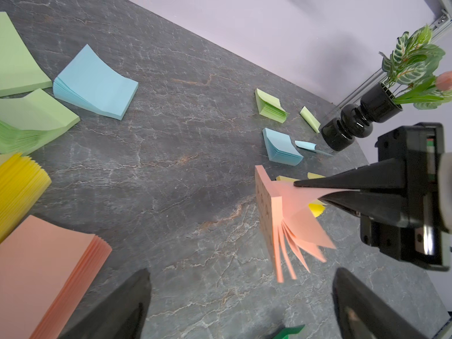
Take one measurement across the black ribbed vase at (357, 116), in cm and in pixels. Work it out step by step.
Actual size ~ 9.6 cm
Edges: (349, 104), (370, 133)
Size in pixels = sqrt((370 - 349)**2 + (133 - 104)**2) = 36 px
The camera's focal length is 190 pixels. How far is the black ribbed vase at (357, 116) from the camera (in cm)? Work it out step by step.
Depth = focal length * actual size / size in pixels = 190 * 9.6 / 36 = 50.7 cm
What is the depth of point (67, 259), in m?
0.156
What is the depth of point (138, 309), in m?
0.085
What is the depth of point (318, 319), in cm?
29.0
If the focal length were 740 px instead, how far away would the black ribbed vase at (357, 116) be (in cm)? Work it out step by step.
Depth = focal length * actual size / size in pixels = 740 * 9.6 / 36 = 197.3 cm
